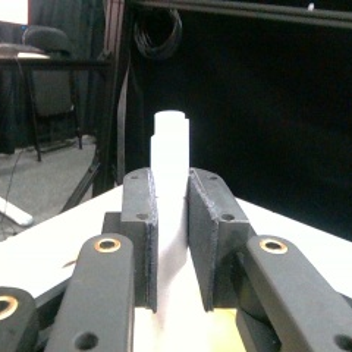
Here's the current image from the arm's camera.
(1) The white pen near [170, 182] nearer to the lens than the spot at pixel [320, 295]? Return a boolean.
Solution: False
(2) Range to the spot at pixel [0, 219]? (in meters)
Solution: 1.406 meters.
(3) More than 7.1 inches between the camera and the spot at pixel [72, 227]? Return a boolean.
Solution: True
